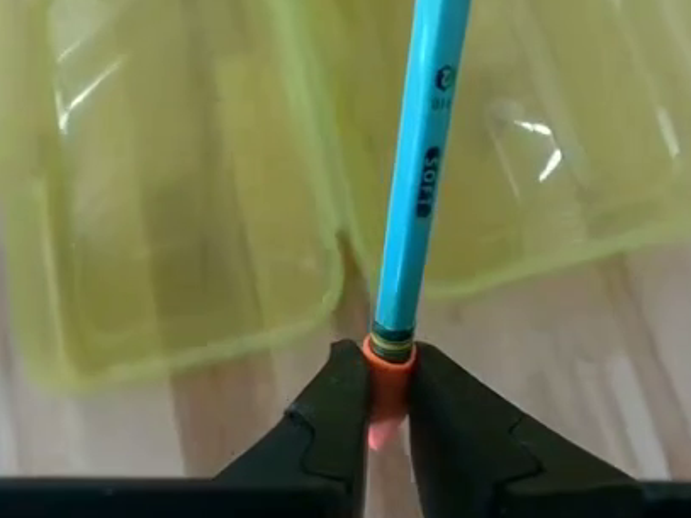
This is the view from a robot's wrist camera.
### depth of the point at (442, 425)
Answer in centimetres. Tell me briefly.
8.0 cm.

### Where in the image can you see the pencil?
(420, 155)

